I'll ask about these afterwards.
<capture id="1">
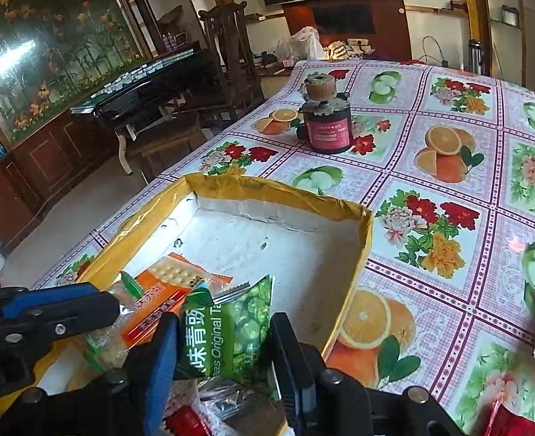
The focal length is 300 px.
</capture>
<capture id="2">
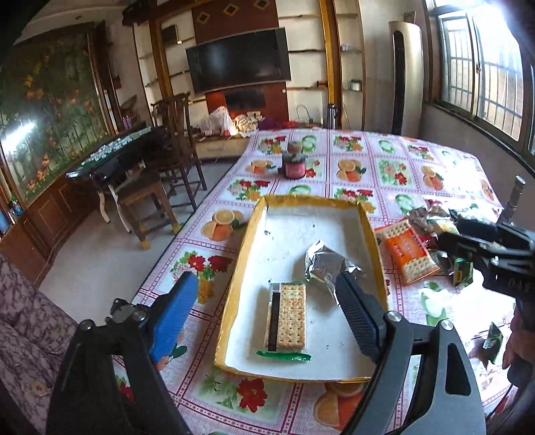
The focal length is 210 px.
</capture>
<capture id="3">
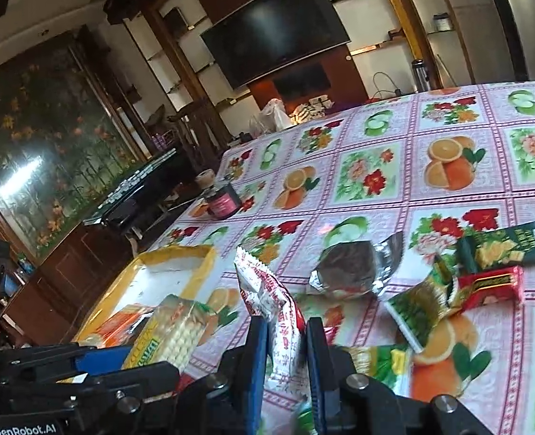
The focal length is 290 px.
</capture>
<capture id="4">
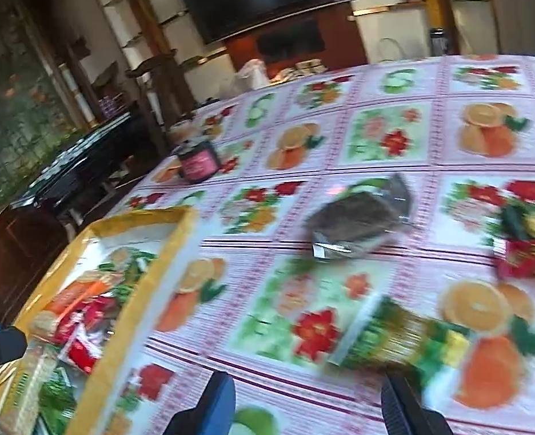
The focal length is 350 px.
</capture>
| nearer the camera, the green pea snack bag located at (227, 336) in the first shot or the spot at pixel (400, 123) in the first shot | the green pea snack bag located at (227, 336) in the first shot |
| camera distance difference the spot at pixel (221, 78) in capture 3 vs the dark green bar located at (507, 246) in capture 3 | 250.7cm |
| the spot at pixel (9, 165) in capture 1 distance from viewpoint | 180.5cm |
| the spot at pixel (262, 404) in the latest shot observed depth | 18.7cm |
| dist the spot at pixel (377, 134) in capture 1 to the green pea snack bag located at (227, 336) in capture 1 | 32.5cm |
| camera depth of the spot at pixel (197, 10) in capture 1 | 237.1cm |
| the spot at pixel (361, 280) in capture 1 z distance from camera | 20.8cm |
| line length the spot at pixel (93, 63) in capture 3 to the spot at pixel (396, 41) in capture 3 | 330.9cm |
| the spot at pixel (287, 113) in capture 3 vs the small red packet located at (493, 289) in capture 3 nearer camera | the small red packet located at (493, 289) in capture 3 |
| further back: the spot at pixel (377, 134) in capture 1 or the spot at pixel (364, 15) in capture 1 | the spot at pixel (364, 15) in capture 1 |
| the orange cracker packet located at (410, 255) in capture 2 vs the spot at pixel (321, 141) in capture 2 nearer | the orange cracker packet located at (410, 255) in capture 2 |
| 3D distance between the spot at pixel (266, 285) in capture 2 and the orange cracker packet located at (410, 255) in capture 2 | 22.2cm |
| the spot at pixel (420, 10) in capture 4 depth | 181.2cm |
